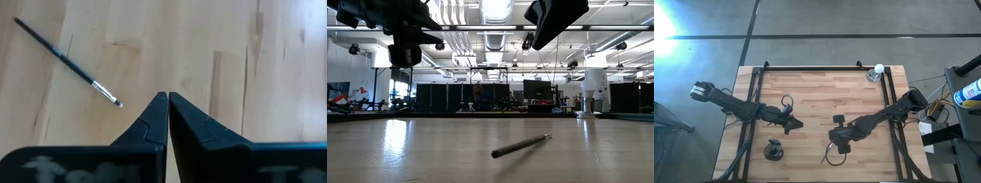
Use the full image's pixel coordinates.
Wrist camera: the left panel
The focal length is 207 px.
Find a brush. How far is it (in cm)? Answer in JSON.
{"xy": [64, 59], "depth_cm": 22.2}
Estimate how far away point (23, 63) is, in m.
0.214
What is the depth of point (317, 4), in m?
0.291
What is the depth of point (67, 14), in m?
0.229
